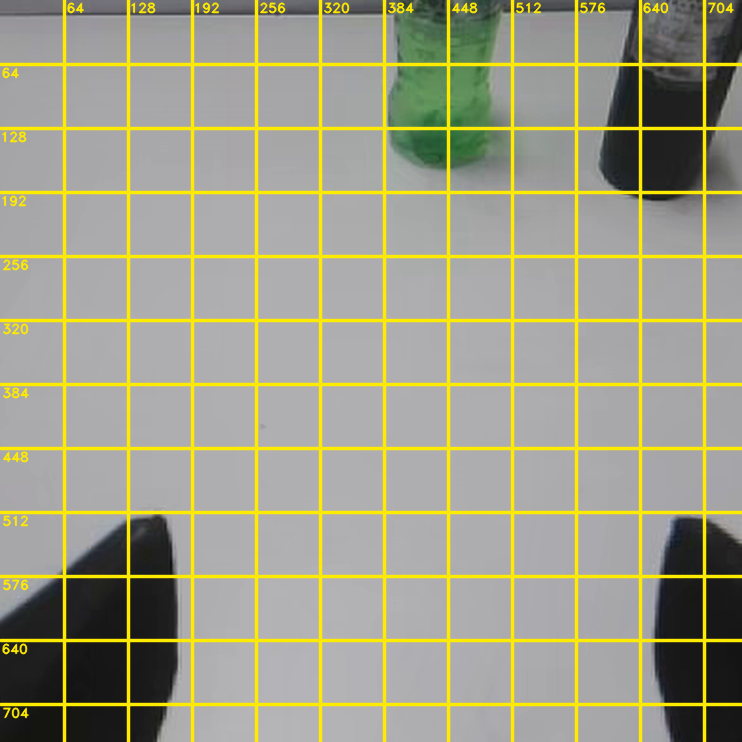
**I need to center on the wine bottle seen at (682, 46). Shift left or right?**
right

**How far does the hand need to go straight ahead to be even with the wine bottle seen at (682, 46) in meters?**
0.364

